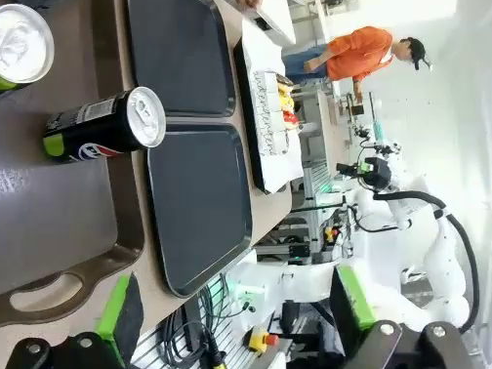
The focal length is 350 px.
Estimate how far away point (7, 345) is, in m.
0.250
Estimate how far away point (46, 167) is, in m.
0.324
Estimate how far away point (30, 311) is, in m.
0.264
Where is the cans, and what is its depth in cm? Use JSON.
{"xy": [107, 125], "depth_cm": 27.4}
